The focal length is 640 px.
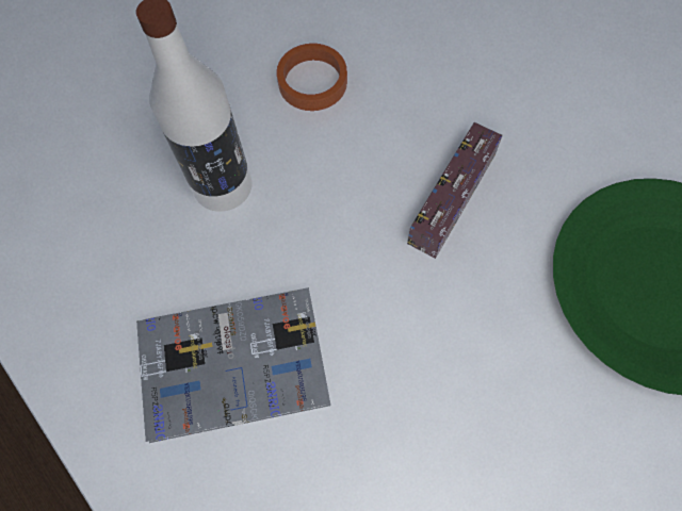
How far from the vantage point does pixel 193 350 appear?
721 millimetres

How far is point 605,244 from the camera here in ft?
2.53

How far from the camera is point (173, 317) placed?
73.7 cm

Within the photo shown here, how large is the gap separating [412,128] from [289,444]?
0.43 metres

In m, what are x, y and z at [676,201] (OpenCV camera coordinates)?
(0.412, -0.066, 0.778)

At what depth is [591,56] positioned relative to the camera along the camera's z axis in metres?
0.89

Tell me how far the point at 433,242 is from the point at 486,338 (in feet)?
0.41

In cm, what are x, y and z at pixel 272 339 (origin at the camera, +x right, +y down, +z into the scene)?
(-7.8, 9.5, 72.4)

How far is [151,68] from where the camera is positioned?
2.932 ft

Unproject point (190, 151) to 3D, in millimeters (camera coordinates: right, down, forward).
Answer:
(-159, -110, 676)

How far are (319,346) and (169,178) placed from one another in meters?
0.30

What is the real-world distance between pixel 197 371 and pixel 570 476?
41.8 centimetres

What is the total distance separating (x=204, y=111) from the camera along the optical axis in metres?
0.63

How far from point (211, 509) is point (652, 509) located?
459mm

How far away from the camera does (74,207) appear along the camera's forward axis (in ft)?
2.66

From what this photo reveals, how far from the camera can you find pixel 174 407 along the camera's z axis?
27.44 inches

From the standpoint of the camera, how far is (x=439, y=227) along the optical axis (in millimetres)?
735

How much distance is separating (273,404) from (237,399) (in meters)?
0.04
